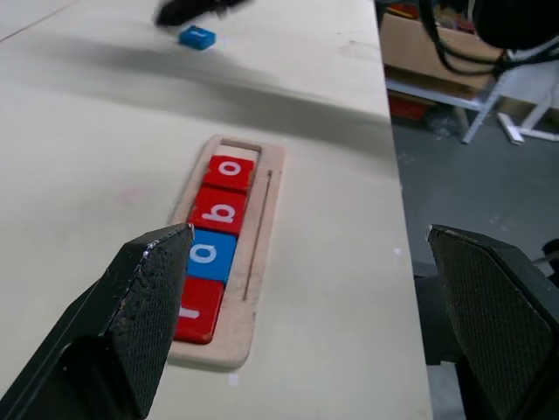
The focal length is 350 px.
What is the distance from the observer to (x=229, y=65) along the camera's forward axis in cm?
37.0

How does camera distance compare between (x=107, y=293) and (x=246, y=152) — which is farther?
(x=246, y=152)

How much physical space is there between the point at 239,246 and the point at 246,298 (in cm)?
3.4

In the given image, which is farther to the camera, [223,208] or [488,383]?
[223,208]

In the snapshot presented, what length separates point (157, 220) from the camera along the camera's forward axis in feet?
0.71

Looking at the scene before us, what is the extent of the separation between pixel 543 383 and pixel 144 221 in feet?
0.67

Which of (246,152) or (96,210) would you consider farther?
(246,152)

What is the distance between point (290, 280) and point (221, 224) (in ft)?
0.17

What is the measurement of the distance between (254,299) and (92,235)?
103 mm

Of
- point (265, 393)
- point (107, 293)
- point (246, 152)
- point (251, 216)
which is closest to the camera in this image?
point (107, 293)

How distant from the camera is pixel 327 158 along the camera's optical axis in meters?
0.29

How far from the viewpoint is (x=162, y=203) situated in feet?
0.74

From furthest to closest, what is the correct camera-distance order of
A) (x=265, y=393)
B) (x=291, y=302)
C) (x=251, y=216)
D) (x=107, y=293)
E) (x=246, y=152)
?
(x=246, y=152) > (x=251, y=216) > (x=291, y=302) > (x=265, y=393) > (x=107, y=293)

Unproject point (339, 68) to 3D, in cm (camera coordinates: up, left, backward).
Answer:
(17.2, -7.2, -41.6)

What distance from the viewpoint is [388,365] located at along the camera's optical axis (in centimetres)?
17.8

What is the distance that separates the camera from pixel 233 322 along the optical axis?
174mm

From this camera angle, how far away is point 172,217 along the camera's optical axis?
0.22 meters

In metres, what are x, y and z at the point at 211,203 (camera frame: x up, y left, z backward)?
(0.005, 0.043, -0.220)

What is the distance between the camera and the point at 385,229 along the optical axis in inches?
9.63

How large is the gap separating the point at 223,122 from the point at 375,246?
163 mm

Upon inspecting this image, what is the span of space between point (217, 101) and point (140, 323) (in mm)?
279

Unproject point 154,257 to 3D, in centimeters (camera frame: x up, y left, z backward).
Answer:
(-1.0, 2.7, -7.5)

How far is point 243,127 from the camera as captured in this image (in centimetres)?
29.6
